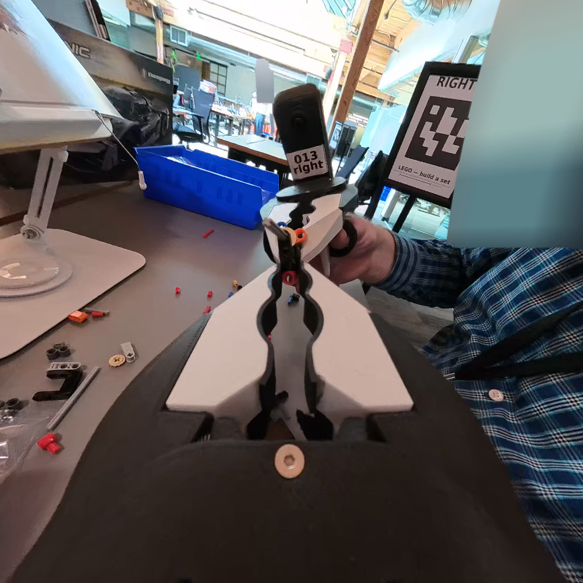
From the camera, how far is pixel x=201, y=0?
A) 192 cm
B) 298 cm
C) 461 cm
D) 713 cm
C) 461 cm
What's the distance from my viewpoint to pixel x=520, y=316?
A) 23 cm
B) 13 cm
A) 23 cm
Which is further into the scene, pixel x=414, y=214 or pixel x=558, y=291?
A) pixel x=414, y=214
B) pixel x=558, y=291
A) pixel x=414, y=214
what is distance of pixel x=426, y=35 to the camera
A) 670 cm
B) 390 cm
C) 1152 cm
B) 390 cm
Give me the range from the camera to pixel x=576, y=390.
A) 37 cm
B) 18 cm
B) 18 cm
